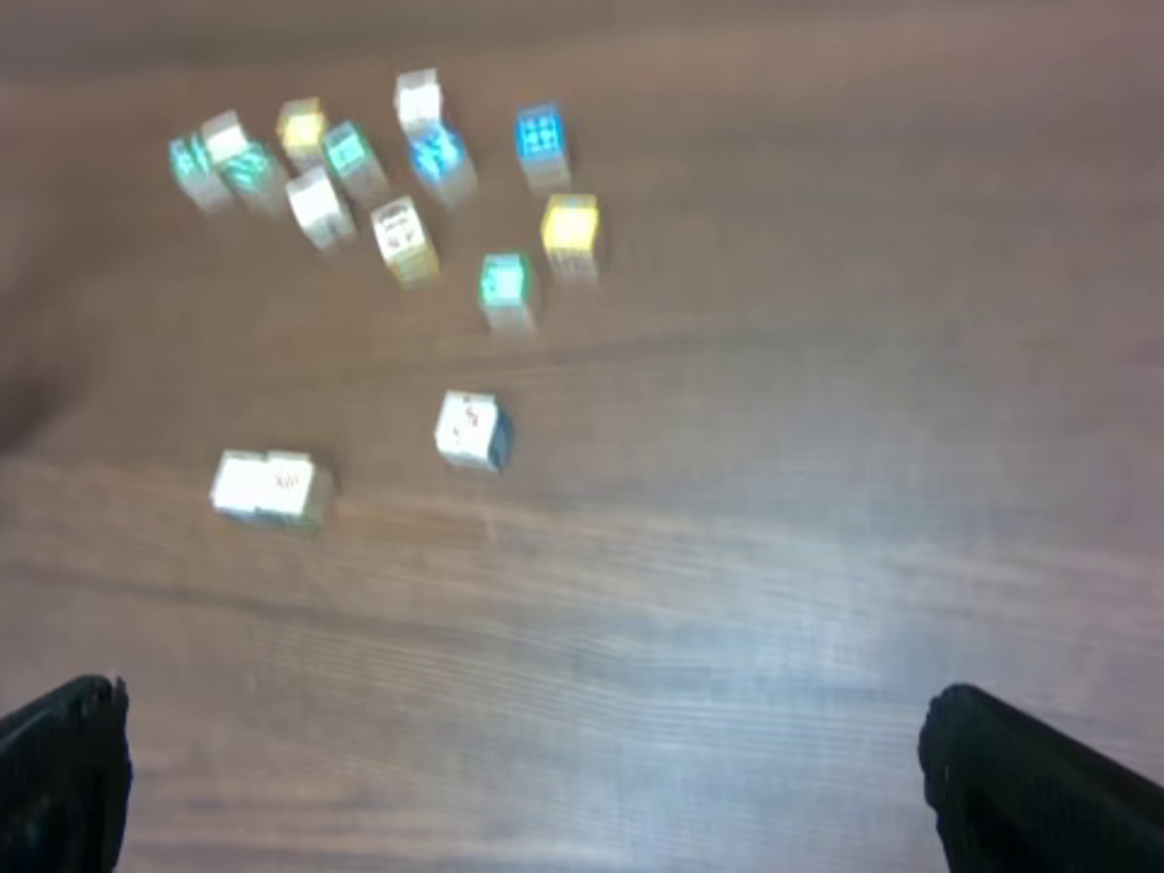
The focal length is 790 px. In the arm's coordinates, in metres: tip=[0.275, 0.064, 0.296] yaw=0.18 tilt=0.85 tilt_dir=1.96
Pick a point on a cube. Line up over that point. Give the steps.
Cube: at (471, 423)
Going straight down, the gripper lands at: (699, 751)
Offset right in the picture ≈ -0.114 m
Offset up in the picture ≈ 0.169 m
Picture right, in the arm's axes = (cos(yaw), sin(yaw)) = (cos(0.18), sin(0.18)) = (0.984, 0.179)
Picture up, in the arm's axes = (-sin(yaw), cos(yaw)) = (-0.179, 0.984)
Move = offset right × picture right + offset up × picture up = -0.114 × (0.984, 0.179) + 0.169 × (-0.179, 0.984) = (-0.142, 0.146) m
Target = tip + move = (0.275, 0.064) + (-0.142, 0.146) = (0.133, 0.210) m
Distance to move = √((-0.142)² + 0.146²) = 0.204 m
Lined up before the move (within 0.02 m)? 0.204 ≥ 0.02, so no
